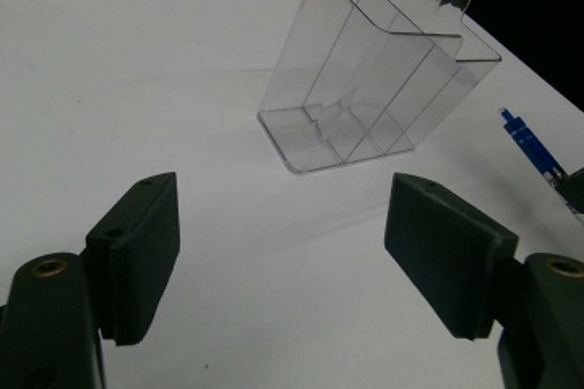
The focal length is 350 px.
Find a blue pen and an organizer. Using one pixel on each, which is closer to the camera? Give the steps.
Blue pen: at (537, 153), depth ≈ 24.7 cm
Organizer: at (383, 60), depth ≈ 16.4 cm
Comparison: 16.4 < 24.7
Closer: organizer
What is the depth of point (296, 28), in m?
0.197
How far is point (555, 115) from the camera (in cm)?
42.2
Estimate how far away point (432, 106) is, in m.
0.231
